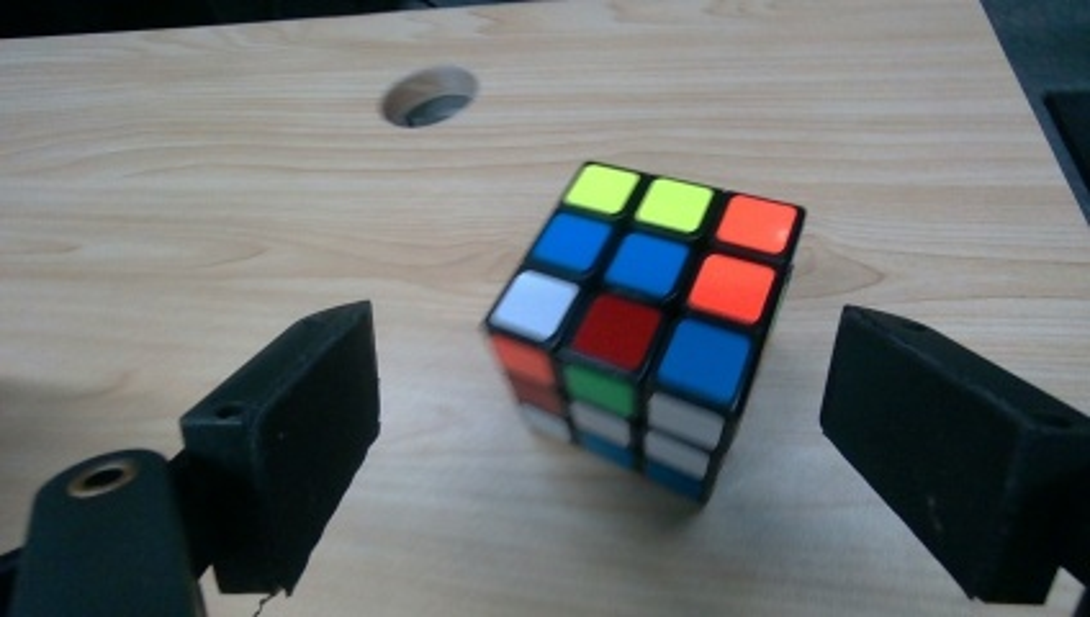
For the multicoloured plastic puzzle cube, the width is 5.3 centimetres.
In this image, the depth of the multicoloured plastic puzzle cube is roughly 11.5 centimetres.
